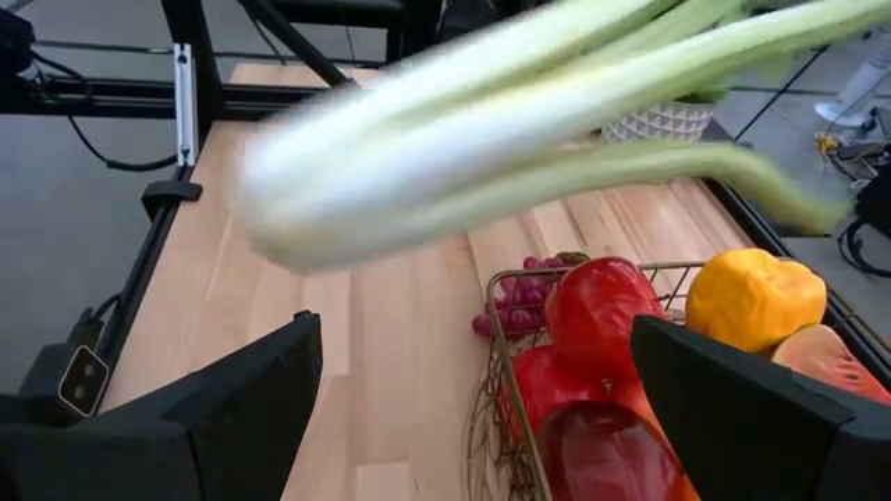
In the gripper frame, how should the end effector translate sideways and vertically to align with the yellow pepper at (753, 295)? 0.205 m right, then 0.080 m down
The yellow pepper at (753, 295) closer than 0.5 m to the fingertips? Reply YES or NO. YES
